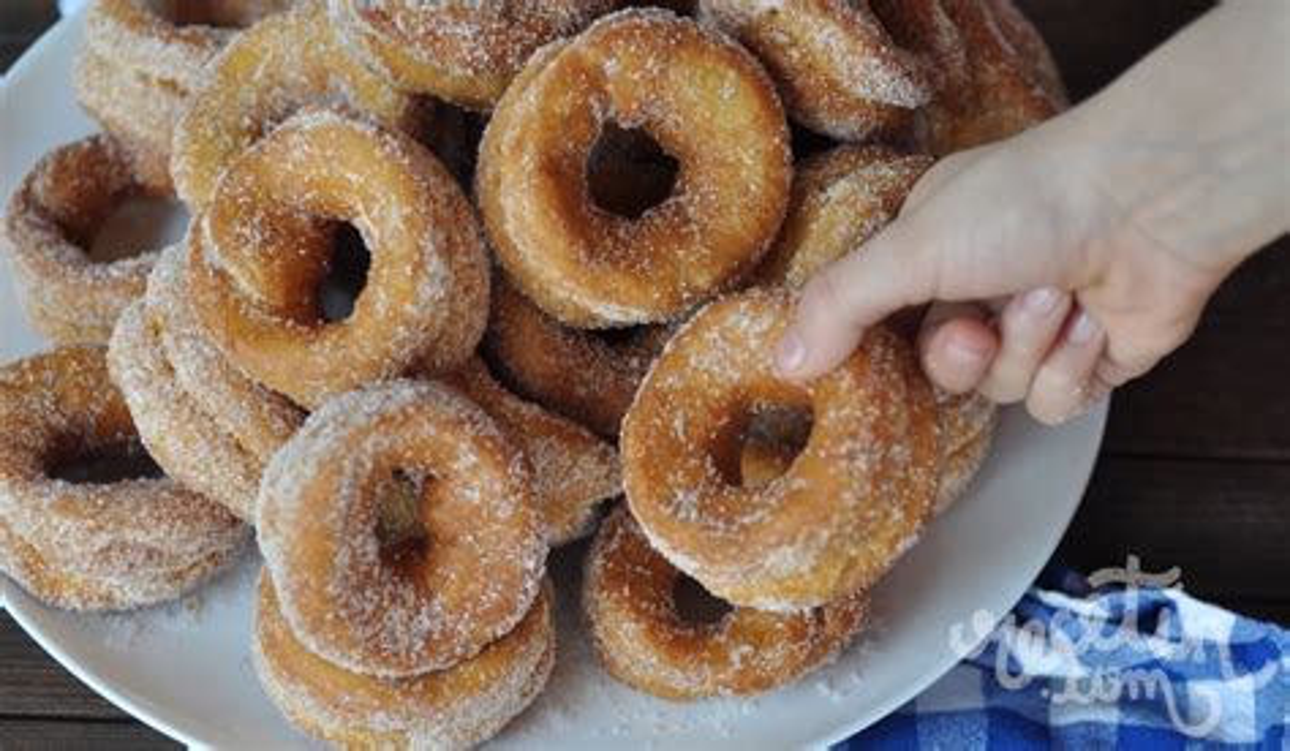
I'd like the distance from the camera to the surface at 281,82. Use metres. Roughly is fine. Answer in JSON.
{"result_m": 0.79}
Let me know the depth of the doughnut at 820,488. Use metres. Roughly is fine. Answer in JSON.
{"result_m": 0.68}
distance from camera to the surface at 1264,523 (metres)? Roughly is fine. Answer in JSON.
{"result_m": 0.85}
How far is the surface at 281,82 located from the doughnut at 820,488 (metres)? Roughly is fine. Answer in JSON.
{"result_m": 0.23}
